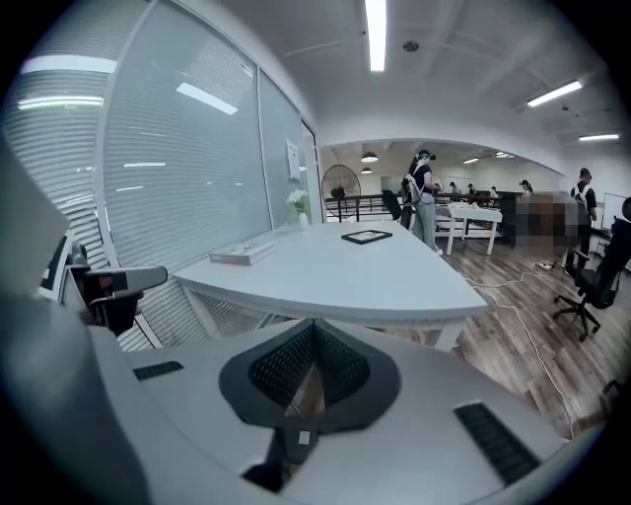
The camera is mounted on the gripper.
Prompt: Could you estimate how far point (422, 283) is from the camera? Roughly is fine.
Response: ~27 cm

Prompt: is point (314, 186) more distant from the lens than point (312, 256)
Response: Yes

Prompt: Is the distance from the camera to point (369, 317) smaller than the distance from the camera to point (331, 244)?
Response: Yes

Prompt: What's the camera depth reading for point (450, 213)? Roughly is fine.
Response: ~178 cm

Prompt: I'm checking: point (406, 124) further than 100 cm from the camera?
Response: Yes

